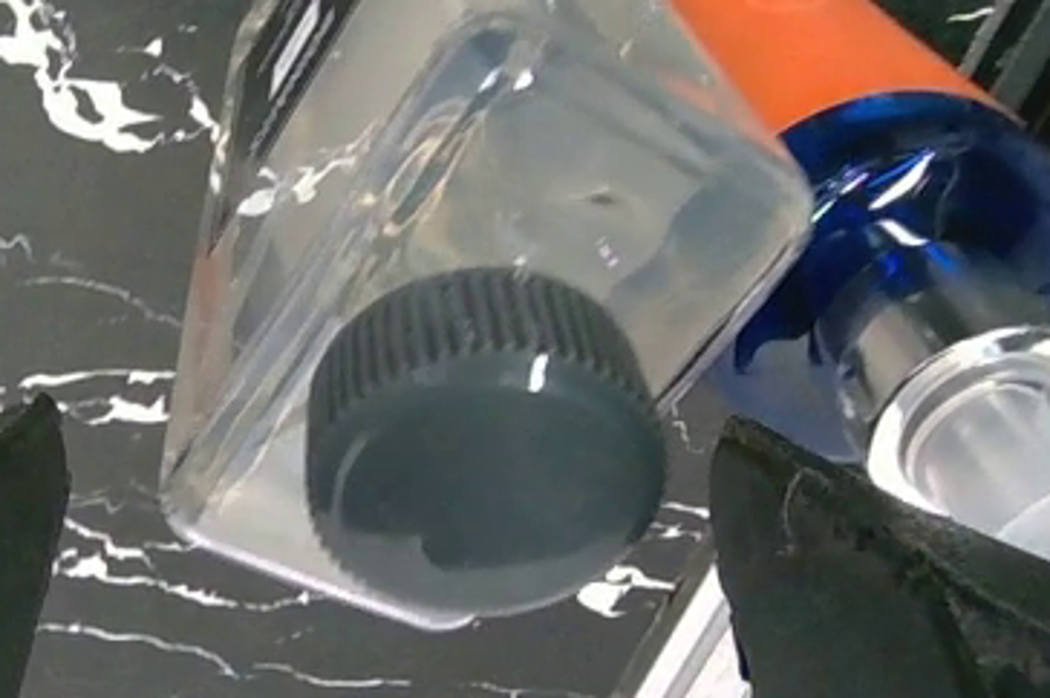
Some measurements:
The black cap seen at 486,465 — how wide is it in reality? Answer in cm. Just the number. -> 3.3
